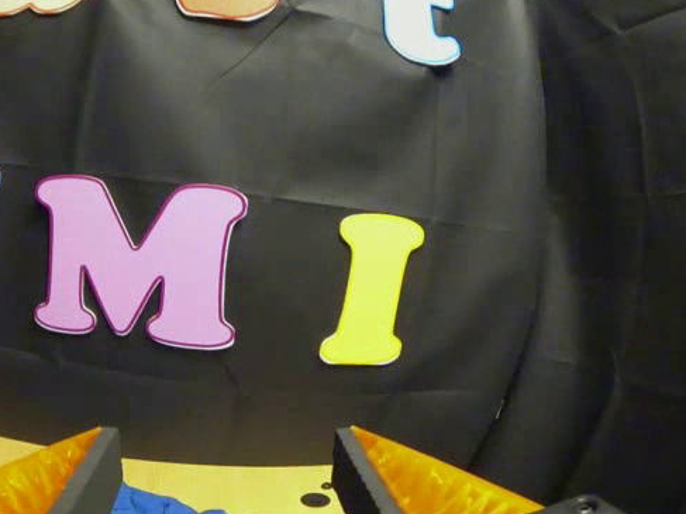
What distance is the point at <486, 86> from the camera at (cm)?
89

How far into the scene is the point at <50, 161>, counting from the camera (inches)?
25

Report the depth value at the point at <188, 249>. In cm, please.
72

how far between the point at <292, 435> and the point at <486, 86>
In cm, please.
92

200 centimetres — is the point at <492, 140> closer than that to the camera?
yes

